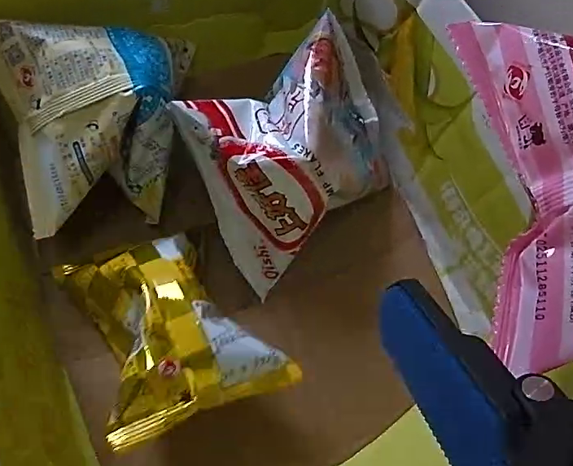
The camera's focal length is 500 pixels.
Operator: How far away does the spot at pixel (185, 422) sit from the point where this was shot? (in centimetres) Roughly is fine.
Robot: 25 centimeters.
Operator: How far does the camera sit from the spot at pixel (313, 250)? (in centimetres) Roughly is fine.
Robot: 29 centimeters.
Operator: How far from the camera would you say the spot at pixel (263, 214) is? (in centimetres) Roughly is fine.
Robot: 24 centimeters.
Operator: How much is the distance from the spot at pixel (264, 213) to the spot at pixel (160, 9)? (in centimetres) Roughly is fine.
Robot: 14 centimeters.
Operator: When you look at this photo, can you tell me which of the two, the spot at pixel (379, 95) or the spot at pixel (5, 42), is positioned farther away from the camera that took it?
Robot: The spot at pixel (379, 95).
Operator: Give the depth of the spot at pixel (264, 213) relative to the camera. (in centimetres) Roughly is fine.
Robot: 24 centimeters.
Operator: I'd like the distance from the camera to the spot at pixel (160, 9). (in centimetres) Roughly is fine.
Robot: 27 centimeters.
